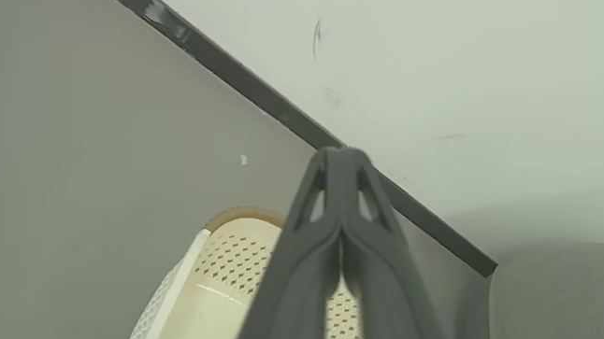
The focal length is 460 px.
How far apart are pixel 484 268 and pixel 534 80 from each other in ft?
1.451

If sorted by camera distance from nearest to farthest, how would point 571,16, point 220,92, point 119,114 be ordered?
1. point 571,16
2. point 119,114
3. point 220,92

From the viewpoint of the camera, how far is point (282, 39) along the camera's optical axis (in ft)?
2.104

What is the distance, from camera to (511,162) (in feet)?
2.240

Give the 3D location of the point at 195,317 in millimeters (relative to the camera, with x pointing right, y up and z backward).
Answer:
(-111, -158, -535)

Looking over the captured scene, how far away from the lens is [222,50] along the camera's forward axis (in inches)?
27.04

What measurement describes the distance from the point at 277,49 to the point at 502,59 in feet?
1.030

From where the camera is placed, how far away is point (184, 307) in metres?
0.530

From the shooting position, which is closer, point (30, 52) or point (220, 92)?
point (30, 52)

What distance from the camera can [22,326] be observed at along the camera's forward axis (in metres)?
0.448

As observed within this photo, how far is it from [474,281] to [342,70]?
19.55 inches

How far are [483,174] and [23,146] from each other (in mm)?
621

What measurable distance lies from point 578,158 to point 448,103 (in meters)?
0.212

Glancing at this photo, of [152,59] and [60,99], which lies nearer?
[60,99]

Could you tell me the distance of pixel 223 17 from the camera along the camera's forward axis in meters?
0.644

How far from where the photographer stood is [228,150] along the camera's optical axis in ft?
2.192

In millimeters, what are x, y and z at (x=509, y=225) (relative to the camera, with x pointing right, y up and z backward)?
(363, -100, -791)

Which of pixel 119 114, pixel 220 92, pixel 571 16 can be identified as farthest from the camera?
pixel 220 92

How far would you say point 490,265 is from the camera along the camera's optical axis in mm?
882

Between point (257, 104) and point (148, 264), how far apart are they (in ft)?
0.988

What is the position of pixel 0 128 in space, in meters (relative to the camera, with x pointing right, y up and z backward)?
(-0.313, 0.043, -0.501)

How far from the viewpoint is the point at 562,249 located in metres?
0.639
